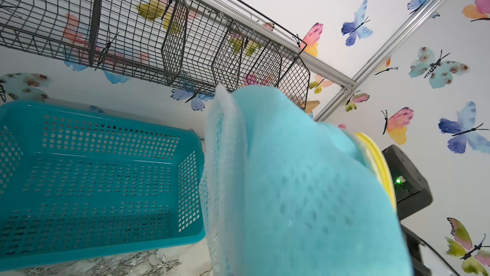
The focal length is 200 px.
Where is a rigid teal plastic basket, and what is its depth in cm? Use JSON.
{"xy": [89, 181], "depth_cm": 42.7}
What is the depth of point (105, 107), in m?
0.50
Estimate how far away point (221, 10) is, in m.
0.43
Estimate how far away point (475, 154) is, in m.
0.54
